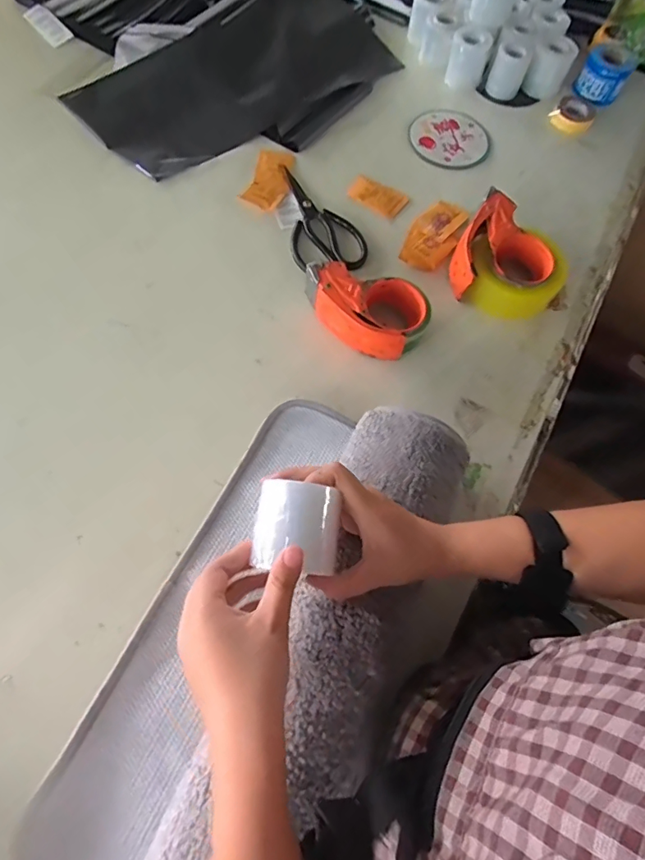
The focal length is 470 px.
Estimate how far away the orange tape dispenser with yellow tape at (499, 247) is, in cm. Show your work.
Edges: (515, 204), (455, 298)
Real span ~ 15.2 cm
Apparent span = sqrt((515 - 455)**2 + (298 - 204)**2) = 112 px
Distance = focal length * real span / apparent span = 470 * 15.2 / 112 = 63.8 cm
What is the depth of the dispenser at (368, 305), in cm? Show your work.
Edges: (308, 286), (430, 318)
Real span ~ 16.2 cm
Apparent span = sqrt((430 - 308)**2 + (318 - 286)**2) = 126 px
Distance = focal length * real span / apparent span = 470 * 16.2 / 126 = 60.4 cm
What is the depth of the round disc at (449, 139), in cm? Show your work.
Edges: (408, 139), (489, 139)
Real span ~ 13.6 cm
Apparent span = 489 - 408 = 81 px
Distance = focal length * real span / apparent span = 470 * 13.6 / 81 = 78.9 cm
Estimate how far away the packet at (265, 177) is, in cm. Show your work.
Edges: (285, 151), (258, 209)
Real span ~ 9.7 cm
Apparent span = sqrt((285 - 258)**2 + (209 - 151)**2) = 64 px
Distance = focal length * real span / apparent span = 470 * 9.7 / 64 = 71.2 cm
